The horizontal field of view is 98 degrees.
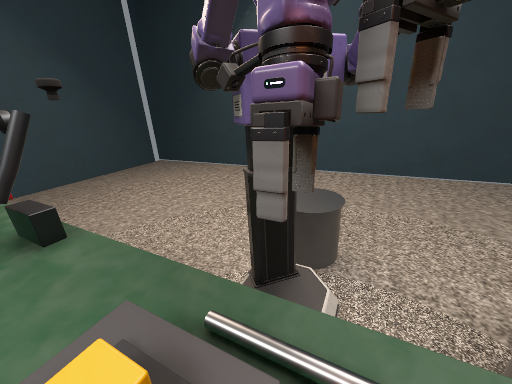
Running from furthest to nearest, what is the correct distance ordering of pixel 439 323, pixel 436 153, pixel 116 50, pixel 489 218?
pixel 116 50 > pixel 436 153 > pixel 489 218 > pixel 439 323

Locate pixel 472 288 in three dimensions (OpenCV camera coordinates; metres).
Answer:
(1.303, 0.581, 1.330)

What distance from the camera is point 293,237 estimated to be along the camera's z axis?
1076 millimetres

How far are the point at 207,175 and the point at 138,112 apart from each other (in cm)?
251.9

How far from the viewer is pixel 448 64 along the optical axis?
2.79 m

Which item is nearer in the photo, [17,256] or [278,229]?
[17,256]

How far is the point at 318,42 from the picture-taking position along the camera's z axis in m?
0.18

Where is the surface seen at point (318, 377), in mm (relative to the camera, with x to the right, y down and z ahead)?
(45, 133, 159)

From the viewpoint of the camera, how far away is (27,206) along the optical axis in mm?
378

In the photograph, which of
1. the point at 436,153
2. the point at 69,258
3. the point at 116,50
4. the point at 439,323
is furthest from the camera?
the point at 116,50

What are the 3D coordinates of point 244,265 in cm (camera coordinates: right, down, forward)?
(-8.5, 54.5, 163.9)

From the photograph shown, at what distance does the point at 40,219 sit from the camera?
355mm

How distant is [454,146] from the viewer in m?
3.02

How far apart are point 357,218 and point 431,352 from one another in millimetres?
2228

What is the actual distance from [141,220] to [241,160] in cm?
262.2

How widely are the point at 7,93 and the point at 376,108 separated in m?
4.98

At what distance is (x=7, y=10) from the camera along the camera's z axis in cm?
312.8

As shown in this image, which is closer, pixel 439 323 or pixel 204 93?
pixel 439 323

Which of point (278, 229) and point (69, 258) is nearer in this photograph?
point (69, 258)

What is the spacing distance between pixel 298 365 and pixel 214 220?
224.1 cm

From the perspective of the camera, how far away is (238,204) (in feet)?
8.92

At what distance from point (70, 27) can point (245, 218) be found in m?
4.57

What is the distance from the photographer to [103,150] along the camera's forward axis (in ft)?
14.62
